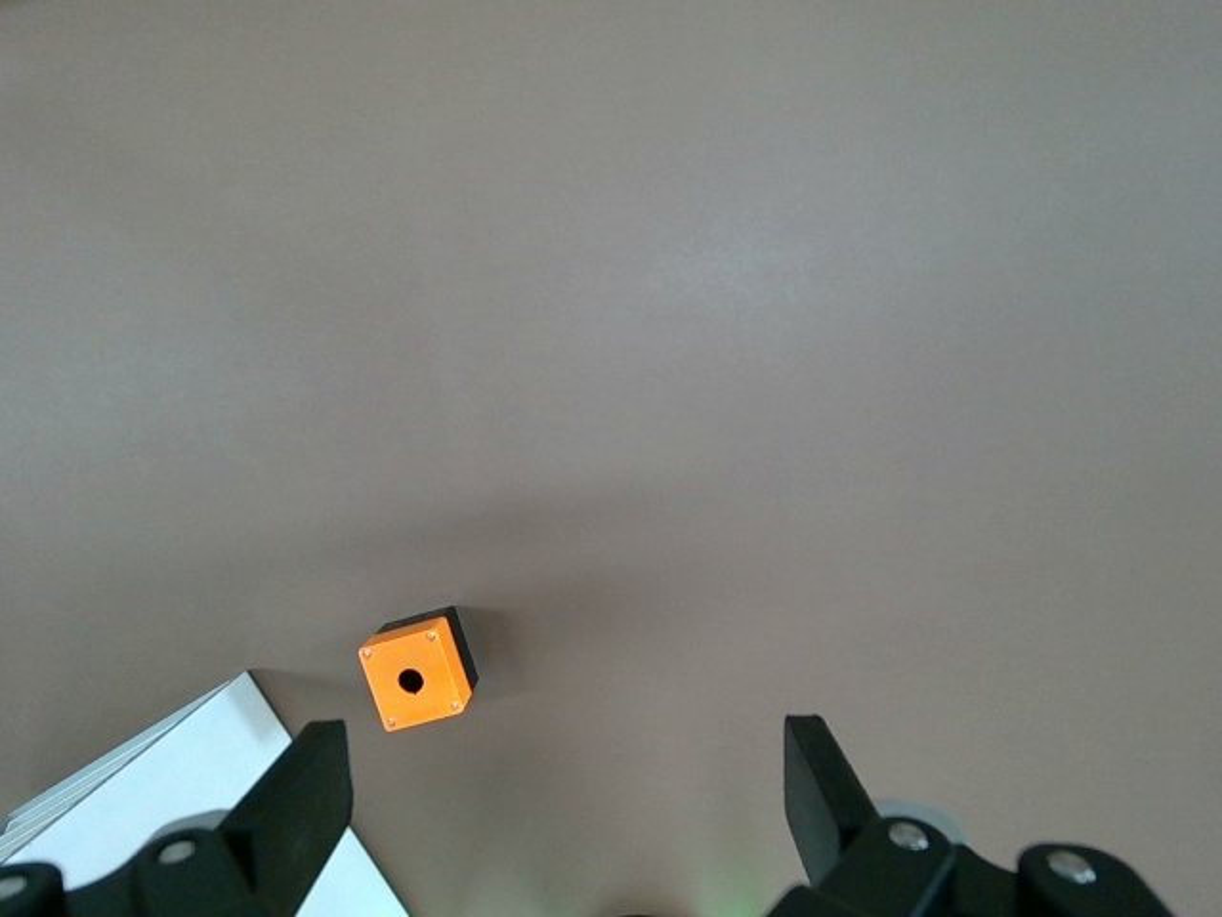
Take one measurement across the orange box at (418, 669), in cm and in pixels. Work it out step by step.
Physical size ≈ 8.6 cm
Opposite edges: (369, 685), (468, 654)
Size in the image = √((468 − 369)² + (685 − 654)²) = 104 px
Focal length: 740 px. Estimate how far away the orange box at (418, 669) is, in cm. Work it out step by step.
Depth = focal length × physical size ÷ size in the image = 740 × 8.6 ÷ 104 = 61.2 cm
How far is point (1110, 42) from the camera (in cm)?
59.5
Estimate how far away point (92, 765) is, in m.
0.691
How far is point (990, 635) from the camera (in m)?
0.667
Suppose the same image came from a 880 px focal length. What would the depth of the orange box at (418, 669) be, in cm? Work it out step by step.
Depth = focal length × physical size ÷ size in the image = 880 × 8.6 ÷ 104 = 72.8 cm
